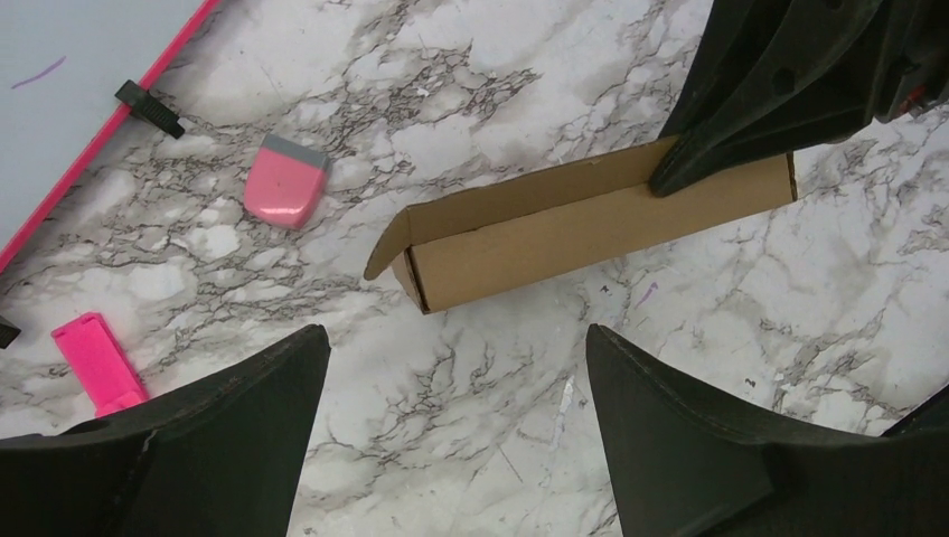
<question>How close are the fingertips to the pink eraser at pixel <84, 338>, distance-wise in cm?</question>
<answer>26.4</answer>
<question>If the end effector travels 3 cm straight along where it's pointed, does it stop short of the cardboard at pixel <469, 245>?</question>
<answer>yes</answer>
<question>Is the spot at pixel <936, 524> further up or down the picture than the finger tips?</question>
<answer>down</answer>
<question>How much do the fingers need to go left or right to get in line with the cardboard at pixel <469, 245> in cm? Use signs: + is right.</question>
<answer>0.4</answer>
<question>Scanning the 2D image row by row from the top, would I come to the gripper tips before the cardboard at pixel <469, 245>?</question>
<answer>no</answer>
